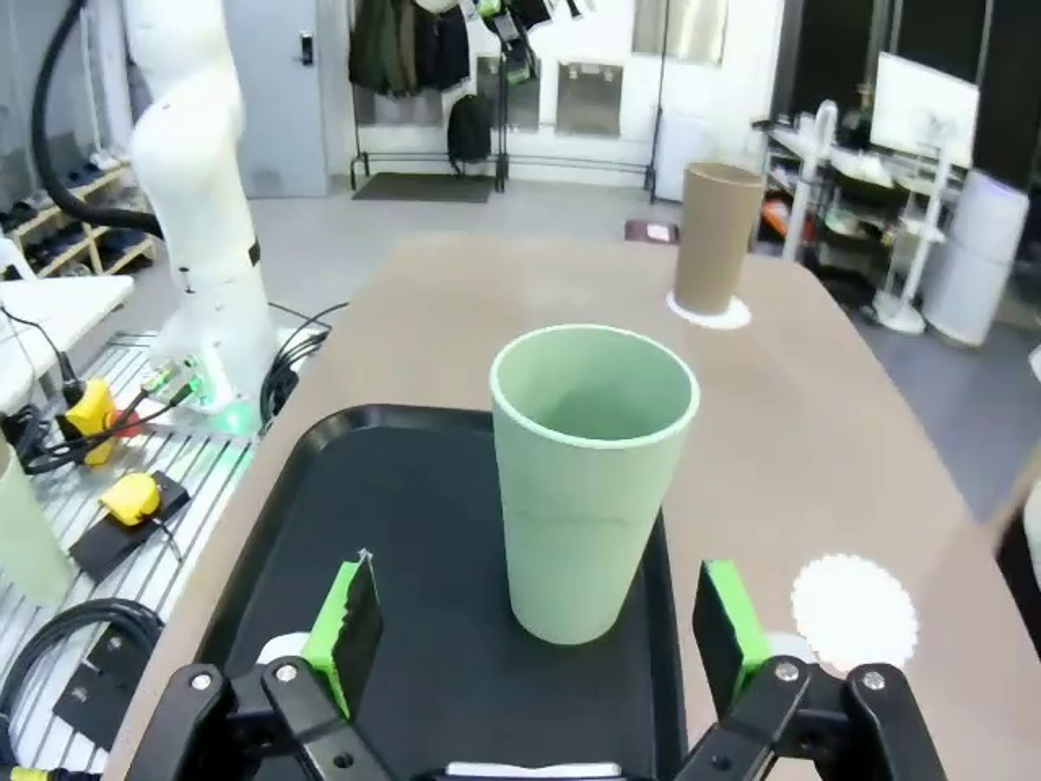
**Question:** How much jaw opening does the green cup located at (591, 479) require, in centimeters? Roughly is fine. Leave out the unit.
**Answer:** 7

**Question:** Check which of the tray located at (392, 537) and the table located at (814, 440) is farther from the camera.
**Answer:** table

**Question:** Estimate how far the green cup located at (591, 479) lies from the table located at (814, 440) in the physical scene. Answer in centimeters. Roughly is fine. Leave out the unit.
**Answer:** 33

